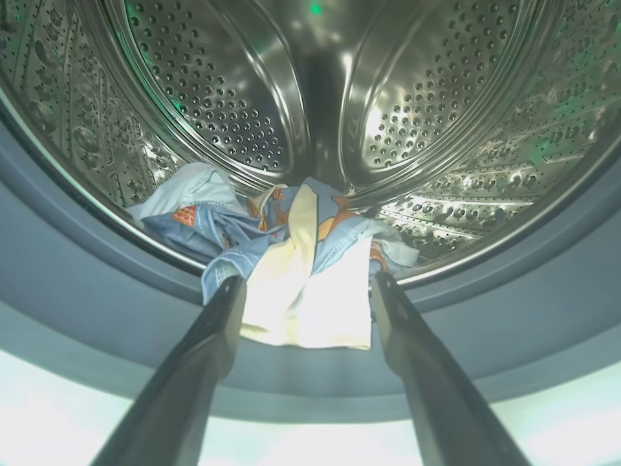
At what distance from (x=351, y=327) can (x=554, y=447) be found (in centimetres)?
13.5

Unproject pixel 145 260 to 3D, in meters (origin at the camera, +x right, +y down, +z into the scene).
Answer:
(-0.089, 0.015, 0.172)

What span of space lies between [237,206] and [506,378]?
190 mm

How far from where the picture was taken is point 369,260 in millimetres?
217

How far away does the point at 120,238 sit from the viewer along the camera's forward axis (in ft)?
0.562

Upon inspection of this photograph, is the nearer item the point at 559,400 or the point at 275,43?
the point at 559,400

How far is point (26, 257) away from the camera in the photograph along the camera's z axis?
0.398ft

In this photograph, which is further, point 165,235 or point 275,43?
point 275,43

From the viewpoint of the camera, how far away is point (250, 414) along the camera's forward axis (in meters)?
0.159

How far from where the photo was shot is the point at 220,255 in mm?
177

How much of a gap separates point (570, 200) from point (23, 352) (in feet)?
0.810

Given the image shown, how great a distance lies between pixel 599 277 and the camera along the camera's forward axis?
13.0 centimetres

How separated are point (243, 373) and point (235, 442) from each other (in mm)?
46

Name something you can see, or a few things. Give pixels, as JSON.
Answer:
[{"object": "steel drum", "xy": [214, 97]}]

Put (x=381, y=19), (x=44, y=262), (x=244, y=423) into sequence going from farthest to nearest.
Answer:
(x=381, y=19) > (x=244, y=423) > (x=44, y=262)

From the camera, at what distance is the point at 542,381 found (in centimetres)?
13.2

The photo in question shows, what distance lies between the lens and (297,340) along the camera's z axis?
17.5cm

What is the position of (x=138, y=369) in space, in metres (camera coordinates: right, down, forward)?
(-0.073, 0.058, 0.135)
